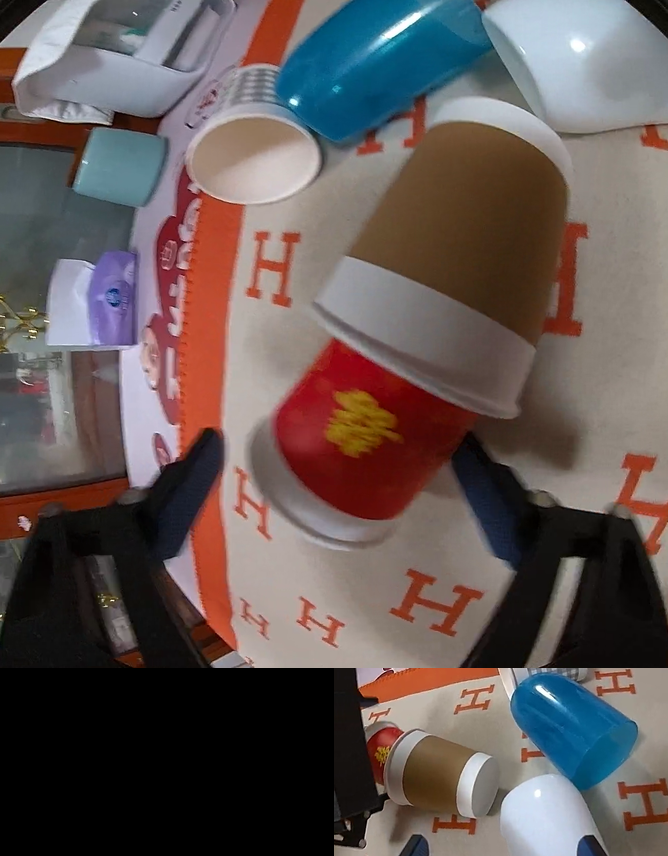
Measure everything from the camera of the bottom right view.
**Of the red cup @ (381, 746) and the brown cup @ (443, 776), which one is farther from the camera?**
My answer is the red cup.

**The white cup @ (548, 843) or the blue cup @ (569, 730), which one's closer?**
The closer one is the white cup.

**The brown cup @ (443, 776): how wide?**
6.2 cm

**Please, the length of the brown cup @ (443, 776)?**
Somewhere around 10.1 cm.

